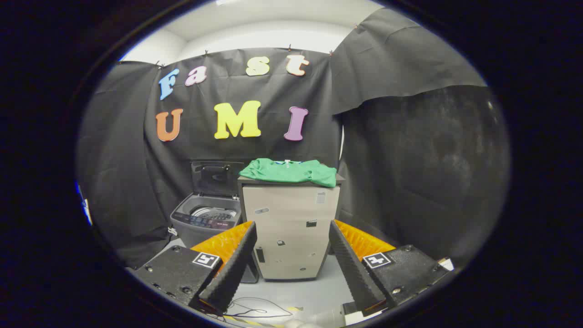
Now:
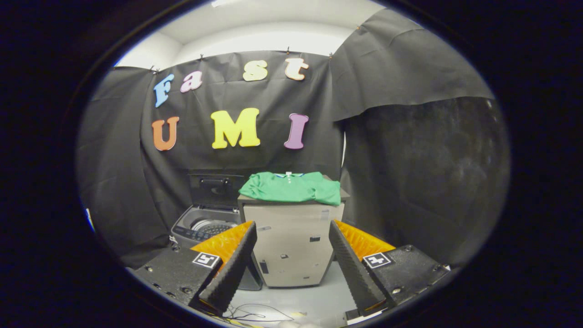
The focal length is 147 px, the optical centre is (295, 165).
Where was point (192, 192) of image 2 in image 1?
[193, 180]
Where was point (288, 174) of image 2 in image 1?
[286, 161]
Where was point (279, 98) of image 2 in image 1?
[280, 92]
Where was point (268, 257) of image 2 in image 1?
[265, 243]
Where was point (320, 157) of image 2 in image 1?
[318, 149]
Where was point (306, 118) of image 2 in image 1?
[305, 111]
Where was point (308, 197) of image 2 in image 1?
[304, 178]
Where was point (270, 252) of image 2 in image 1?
[267, 238]
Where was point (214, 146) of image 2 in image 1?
[216, 136]
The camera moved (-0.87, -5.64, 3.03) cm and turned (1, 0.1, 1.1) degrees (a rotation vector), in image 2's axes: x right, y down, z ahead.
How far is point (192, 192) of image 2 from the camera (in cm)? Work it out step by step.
Match in image 1: (193, 180)
Lens distortion: too large to triangulate
Depth: about 68.9 cm
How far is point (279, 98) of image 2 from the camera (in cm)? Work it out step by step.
Match in image 1: (280, 92)
Lens distortion: too large to triangulate
Depth: about 95.1 cm
